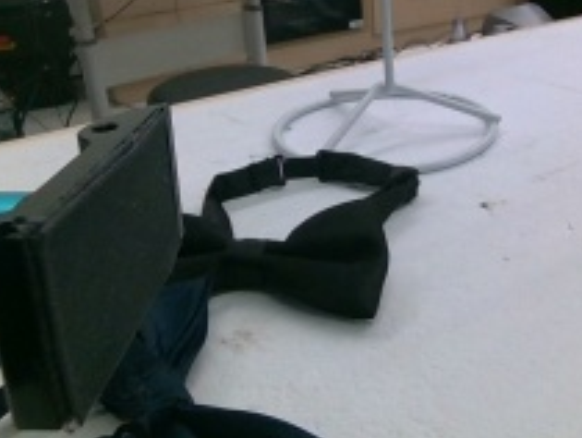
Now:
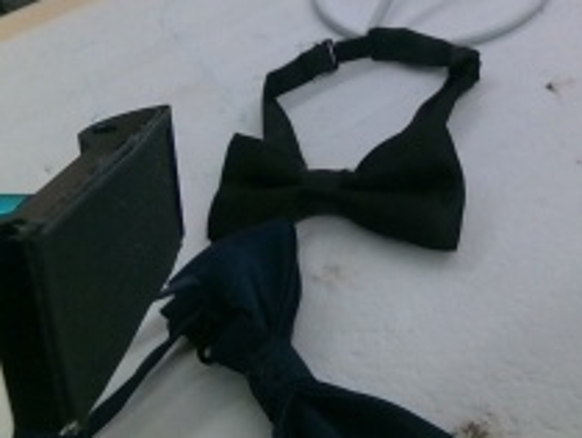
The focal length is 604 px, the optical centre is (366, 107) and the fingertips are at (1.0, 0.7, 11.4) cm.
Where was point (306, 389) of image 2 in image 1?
[182, 407]
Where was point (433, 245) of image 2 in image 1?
[352, 314]
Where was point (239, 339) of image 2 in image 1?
[125, 368]
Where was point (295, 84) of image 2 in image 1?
[241, 192]
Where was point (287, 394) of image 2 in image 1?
[161, 410]
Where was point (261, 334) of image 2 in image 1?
[150, 356]
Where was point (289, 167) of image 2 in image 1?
[218, 236]
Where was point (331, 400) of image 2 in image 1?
[205, 418]
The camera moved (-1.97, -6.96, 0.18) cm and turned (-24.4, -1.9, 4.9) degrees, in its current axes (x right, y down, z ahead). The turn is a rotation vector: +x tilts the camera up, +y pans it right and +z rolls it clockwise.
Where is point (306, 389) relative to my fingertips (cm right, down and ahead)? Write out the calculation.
In image 1: (182, 407)
Lens distortion: small
With the camera's turn undone = (182, 407) rotated by (24.4, 1.9, -4.9) degrees = (235, 139)
Disparity in y = 139 - 389 = -250 px
Pixels from centre = 139 - 107 = 32 px
Depth = (focal length * move down - pixels from centre * move ahead) / disparity = (604 * (-6.96) - 32 * 0.18) / (-250) = (-4203.84 - 5.76) / (-250) = -4209.6 / (-250) = 16.8 cm
Right of the camera = (x - centre x) * depth / focal length = (306 - 366) * 16.8 / 604 = -1.7 cm
Down from the camera = (y - centre y) * depth / focal length = (389 - 107) * 16.8 / 604 = 7.8 cm
Offset = (right, down, depth) - fingertips = (-1.7, 7.8, 16.8) - (1.0, 0.7, 11.4) = (-2.7, 7.1, 5.4) cm
Between the fingers? no
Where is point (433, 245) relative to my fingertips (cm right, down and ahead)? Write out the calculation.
In image 1: (352, 314)
Lens distortion: small
With the camera's turn undone = (352, 314) rotated by (24.4, 1.9, -4.9) degrees = (379, 49)
Disparity in y = 49 - 245 = -196 px
Pixels from centre = 49 - 107 = -58 px
Depth = (focal length * move down - pixels from centre * move ahead) / disparity = (604 * (-6.96) - (-58) * 0.18) / (-196) = (-4203.84 - (-10.44)) / (-196) = -4193.4 / (-196) = 21.4 cm
Right of the camera = (x - centre x) * depth / focal length = (433 - 366) * 21.4 / 604 = 2.4 cm
Down from the camera = (y - centre y) * depth / focal length = (245 - 107) * 21.4 / 604 = 4.9 cm
Offset = (right, down, depth) - fingertips = (2.4, 4.9, 21.4) - (1.0, 0.7, 11.4) = (1.4, 4.2, 10.0) cm
Between the fingers? no
